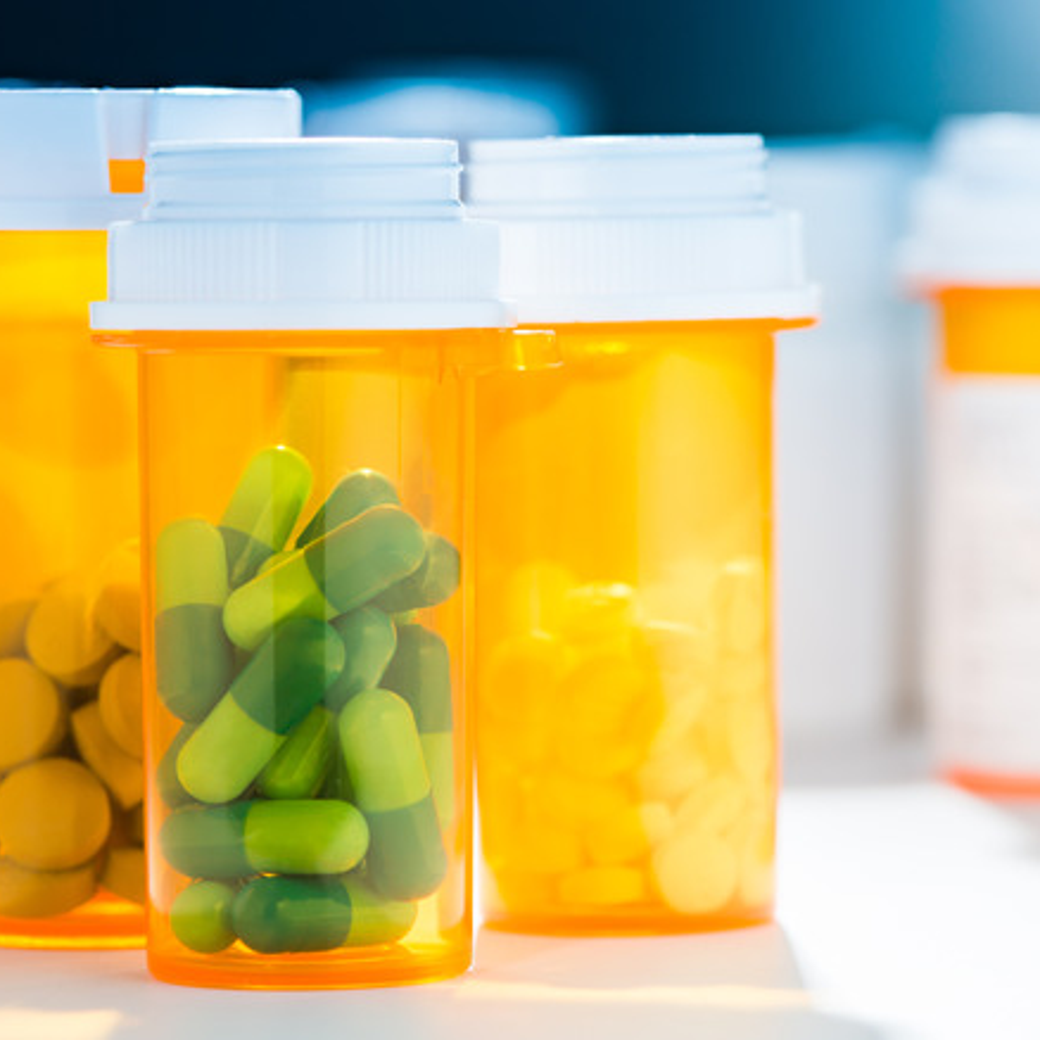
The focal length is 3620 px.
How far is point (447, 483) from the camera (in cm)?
36.1
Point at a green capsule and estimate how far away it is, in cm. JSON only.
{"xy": [428, 706], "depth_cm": 35.6}
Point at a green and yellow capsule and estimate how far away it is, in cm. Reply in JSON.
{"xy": [264, 839], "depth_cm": 34.9}
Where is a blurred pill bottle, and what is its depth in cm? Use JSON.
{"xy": [39, 490], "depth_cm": 37.6}
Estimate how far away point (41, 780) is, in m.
0.371
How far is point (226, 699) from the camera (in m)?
0.350
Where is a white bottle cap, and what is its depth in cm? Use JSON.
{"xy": [300, 243], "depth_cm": 34.7}
